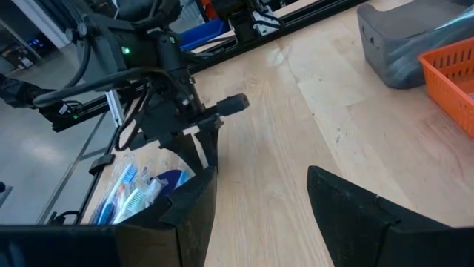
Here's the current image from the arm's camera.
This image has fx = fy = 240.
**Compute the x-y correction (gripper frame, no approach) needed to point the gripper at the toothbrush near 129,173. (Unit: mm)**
left: 172, down: 122

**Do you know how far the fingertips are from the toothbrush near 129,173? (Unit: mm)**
300

